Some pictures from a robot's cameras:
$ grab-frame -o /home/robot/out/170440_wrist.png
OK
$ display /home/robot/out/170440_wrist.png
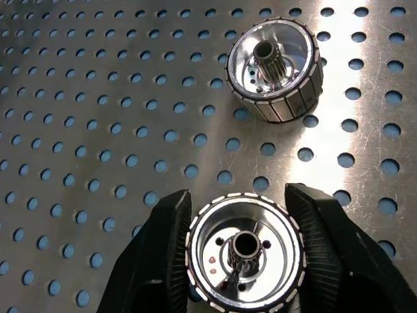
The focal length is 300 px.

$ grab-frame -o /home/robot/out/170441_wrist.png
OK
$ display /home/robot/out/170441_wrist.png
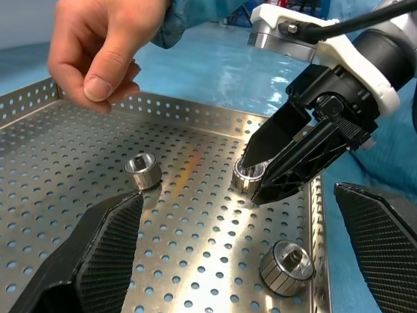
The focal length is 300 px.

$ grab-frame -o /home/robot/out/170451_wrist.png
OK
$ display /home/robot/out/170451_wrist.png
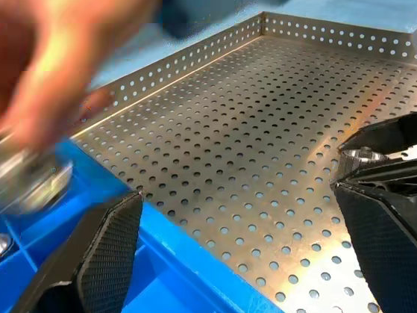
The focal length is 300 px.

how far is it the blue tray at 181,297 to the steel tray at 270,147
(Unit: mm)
193 mm
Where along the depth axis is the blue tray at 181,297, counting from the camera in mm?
184 mm
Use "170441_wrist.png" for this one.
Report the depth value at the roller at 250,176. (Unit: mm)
321 mm
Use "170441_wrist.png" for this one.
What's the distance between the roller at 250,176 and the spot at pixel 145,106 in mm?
213 mm
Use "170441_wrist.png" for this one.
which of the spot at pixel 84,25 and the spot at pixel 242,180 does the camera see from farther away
the spot at pixel 242,180
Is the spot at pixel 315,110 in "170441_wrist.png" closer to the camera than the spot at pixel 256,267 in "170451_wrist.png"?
yes
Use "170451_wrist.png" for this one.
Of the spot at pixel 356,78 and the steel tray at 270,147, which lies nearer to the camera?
the steel tray at 270,147
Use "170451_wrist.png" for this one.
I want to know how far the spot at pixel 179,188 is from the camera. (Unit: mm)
297 mm
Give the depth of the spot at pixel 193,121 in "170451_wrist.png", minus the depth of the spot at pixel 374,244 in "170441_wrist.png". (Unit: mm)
305 mm
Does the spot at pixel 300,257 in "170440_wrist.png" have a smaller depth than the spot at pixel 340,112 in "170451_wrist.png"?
yes
